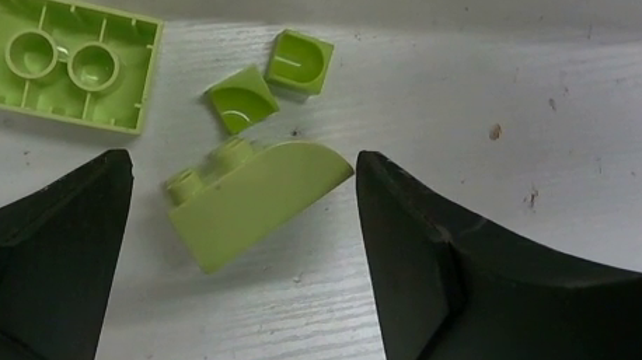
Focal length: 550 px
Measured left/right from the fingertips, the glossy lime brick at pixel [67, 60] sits 1.9 inches left.
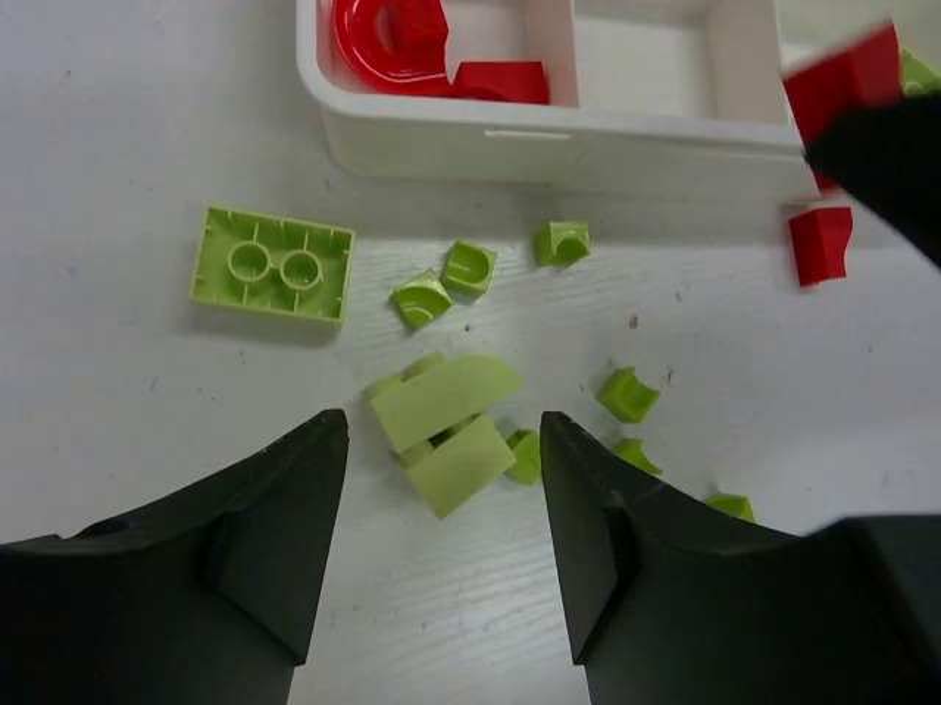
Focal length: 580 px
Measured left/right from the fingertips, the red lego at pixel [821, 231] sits 6.2 inches right.
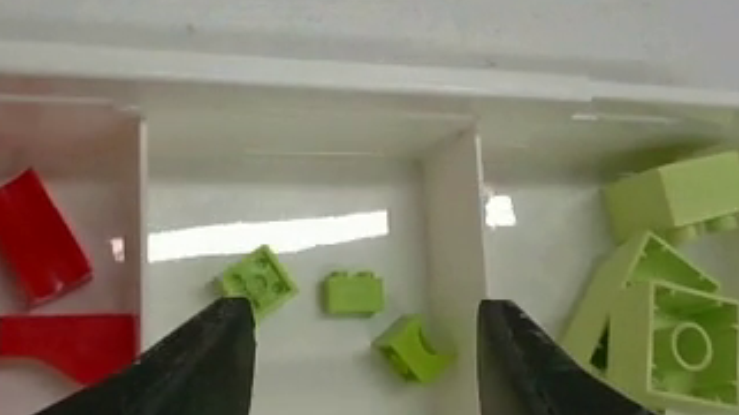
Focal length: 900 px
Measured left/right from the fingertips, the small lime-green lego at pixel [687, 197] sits 3.5 inches right.
